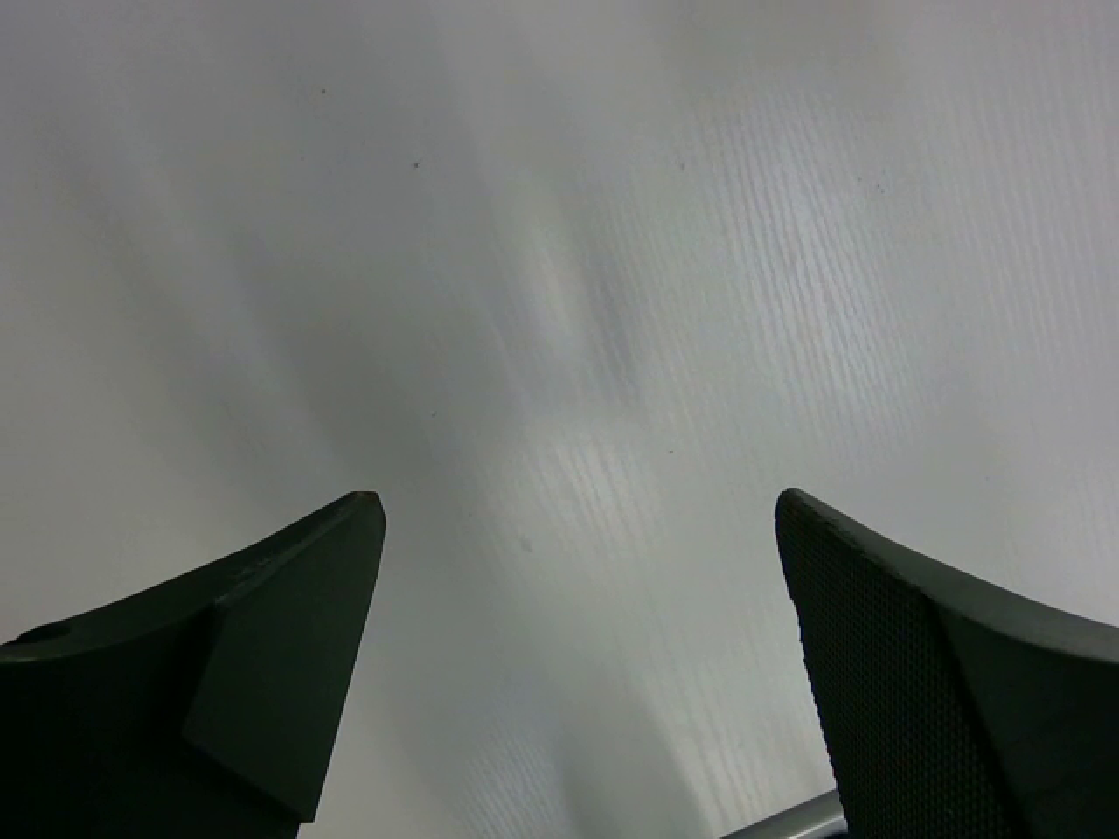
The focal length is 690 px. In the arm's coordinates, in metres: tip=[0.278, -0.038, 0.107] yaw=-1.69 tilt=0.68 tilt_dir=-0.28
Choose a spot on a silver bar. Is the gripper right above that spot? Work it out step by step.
Silver bar: pixel (822, 811)
Where the gripper would land: (542, 423)
Offset right in the image ≈ 0.122 m
Offset up in the image ≈ -0.182 m
Image right, in the arm's axes = (cos(yaw), sin(yaw)) = (cos(-1.69), sin(-1.69)) = (-0.119, -0.993)
Image up, in the arm's axes = (-sin(yaw), cos(yaw)) = (0.993, -0.119)
Move = offset right × image right + offset up × image up = 0.122 × (-0.119, -0.993) + (-0.182) × (0.993, -0.119) = (-0.195, -0.099) m
New position = tip + move = (0.278, -0.038) + (-0.195, -0.099) = (0.083, -0.137) m
Distance to move = √((-0.195)² + (-0.099)²) = 0.219 m
Lined up (within 0.02 m)? 0.219 ≥ 0.02, so no
